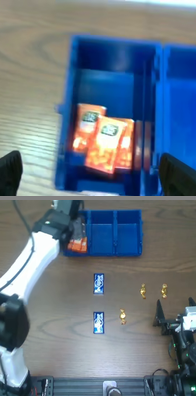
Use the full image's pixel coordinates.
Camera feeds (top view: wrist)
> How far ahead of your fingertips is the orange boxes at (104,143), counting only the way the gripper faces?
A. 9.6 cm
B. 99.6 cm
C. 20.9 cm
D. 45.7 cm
A
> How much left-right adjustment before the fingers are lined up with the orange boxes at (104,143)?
1.5 cm to the right.
